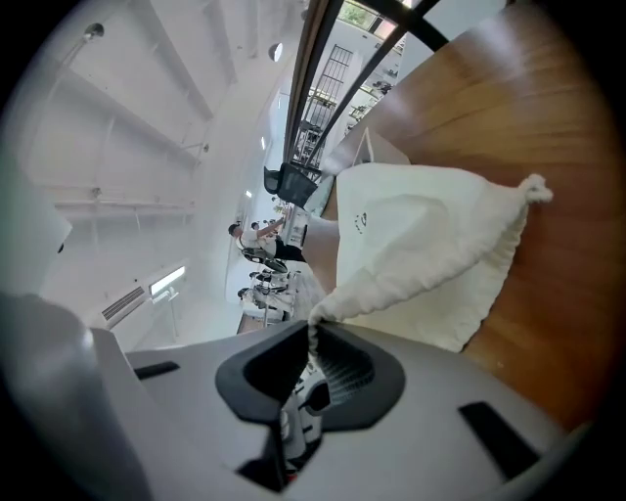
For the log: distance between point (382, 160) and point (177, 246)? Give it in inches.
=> Around 178.4 inches.
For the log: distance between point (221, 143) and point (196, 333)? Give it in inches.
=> Around 197.5 inches.
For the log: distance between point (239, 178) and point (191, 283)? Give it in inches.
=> Around 138.4 inches.
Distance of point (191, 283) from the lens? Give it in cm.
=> Around 377.2 centimetres.
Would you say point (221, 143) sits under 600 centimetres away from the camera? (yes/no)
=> Yes.
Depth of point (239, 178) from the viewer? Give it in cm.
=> Around 358.6 centimetres.
